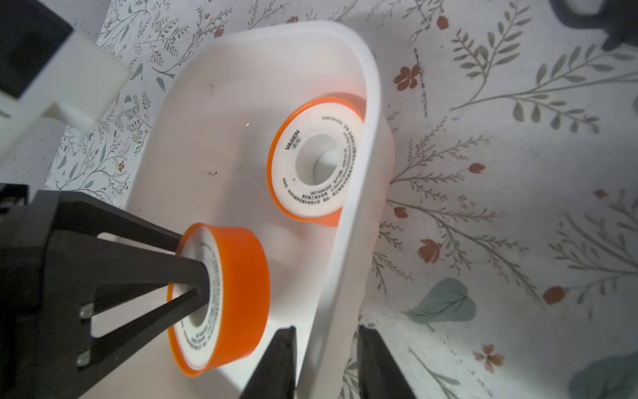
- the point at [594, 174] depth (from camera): 114mm
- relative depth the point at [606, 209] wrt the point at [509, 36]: -31mm
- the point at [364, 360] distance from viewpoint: 86mm
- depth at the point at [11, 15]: 85mm
